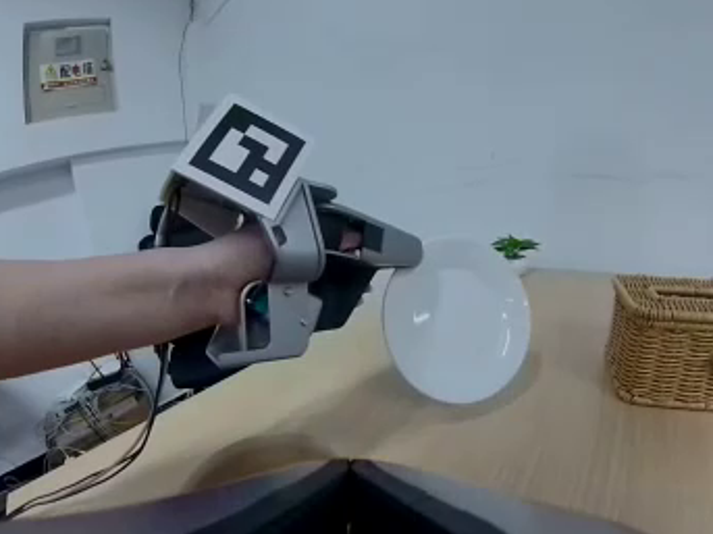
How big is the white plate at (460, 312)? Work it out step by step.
True span ≈ 14.8 cm
Edges: (456, 239), (456, 402)
Span in pixels = 402 - 239 = 163 px
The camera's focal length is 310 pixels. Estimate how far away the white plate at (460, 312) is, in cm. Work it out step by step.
Distance from the camera = focal length * true span / span in pixels = 310 * 14.8 / 163 = 28.1 cm
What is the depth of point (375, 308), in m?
0.619
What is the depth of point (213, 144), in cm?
15.6
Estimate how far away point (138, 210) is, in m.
1.434
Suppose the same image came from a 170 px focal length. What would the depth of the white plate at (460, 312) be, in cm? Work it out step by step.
Distance from the camera = focal length * true span / span in pixels = 170 * 14.8 / 163 = 15.4 cm
